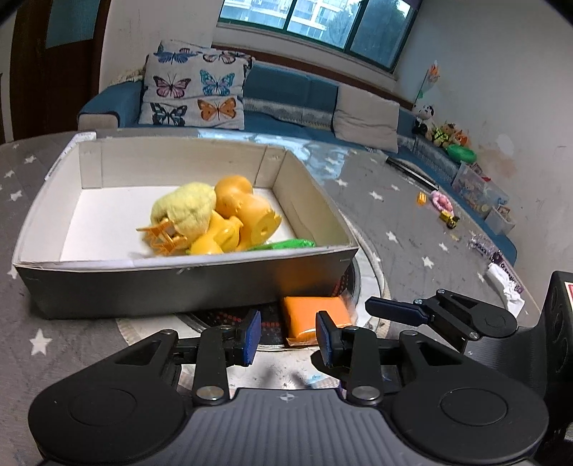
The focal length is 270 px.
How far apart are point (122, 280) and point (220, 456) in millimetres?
143

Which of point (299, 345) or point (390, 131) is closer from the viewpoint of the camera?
point (299, 345)

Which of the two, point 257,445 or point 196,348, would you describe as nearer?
point 257,445

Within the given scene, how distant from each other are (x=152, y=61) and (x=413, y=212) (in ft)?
4.980

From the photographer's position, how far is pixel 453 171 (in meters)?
1.742

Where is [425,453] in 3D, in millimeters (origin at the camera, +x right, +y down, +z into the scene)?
(28, 41, 37)

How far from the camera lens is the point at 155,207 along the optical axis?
21.3 cm

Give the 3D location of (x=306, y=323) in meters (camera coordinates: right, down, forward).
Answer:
(0.015, 0.059, 0.213)

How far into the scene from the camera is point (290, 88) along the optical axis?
1.592 m

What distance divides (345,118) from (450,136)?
1.026 m

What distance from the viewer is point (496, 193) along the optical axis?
1.426m

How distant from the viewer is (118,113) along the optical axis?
0.830 meters

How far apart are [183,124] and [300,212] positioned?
1.248 meters

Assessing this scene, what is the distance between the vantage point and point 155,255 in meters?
0.228

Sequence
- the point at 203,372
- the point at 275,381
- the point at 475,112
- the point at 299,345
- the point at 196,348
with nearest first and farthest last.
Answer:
the point at 203,372, the point at 196,348, the point at 275,381, the point at 299,345, the point at 475,112

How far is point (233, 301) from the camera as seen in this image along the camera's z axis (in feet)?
0.706

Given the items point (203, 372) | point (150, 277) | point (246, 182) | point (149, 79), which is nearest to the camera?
point (203, 372)

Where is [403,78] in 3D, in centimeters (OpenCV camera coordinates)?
(124.3, -189.0, 223.9)

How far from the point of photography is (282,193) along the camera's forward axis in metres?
0.346

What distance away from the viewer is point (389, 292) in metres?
0.292

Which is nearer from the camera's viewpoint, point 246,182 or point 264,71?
point 246,182

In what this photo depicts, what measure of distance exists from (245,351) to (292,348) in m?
0.121

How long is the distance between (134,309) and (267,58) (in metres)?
2.137
